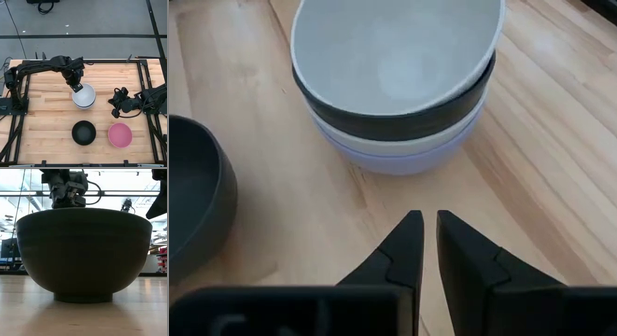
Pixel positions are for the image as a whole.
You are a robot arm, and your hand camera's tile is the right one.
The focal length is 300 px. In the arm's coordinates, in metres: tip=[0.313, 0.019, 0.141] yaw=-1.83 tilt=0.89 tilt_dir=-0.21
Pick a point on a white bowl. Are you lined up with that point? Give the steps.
White bowl: at (388, 47)
Going straight down, the gripper lands at: (430, 290)
Error right in the picture ≈ -0.029 m
Error up in the picture ≈ 0.182 m
Picture right, in the arm's axes = (cos(yaw), sin(yaw)) = (cos(-1.83), sin(-1.83)) = (-0.256, -0.967)
Picture up, in the arm's axes = (-sin(yaw), cos(yaw)) = (0.967, -0.256)
Move = error right × picture right + error up × picture up = -0.029 × (-0.256, -0.967) + 0.182 × (0.967, -0.256) = (0.183, -0.019) m
New position = tip + move = (0.313, 0.019) + (0.183, -0.019) = (0.496, 0.000) m
Length of the move = √(0.183² + (-0.019)²) = 0.184 m
Lined up (within 0.02 m)? 0.184 ≥ 0.02, so no
